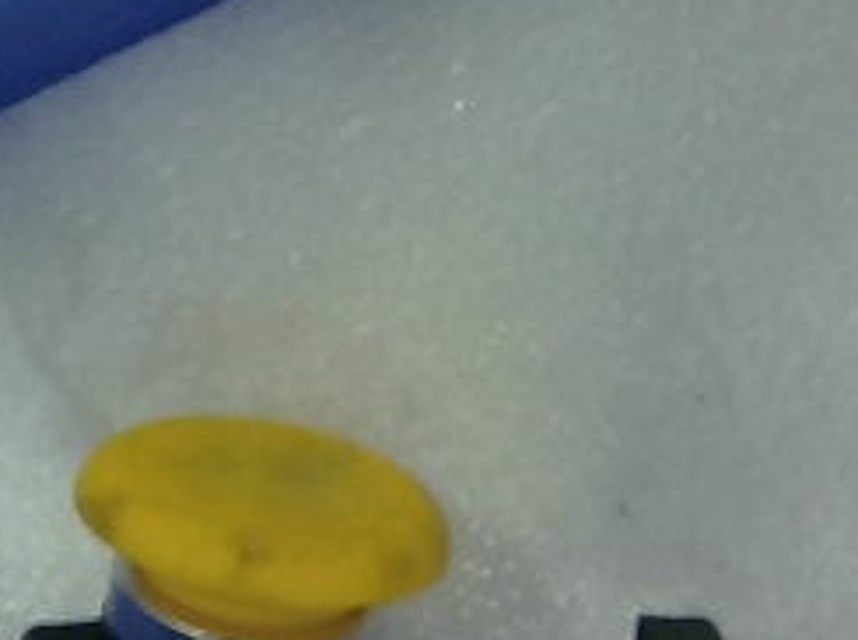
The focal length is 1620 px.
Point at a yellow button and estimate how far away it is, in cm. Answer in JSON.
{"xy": [264, 529], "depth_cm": 15.6}
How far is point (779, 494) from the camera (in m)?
0.18
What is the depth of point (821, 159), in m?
0.18
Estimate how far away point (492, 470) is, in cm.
18.6
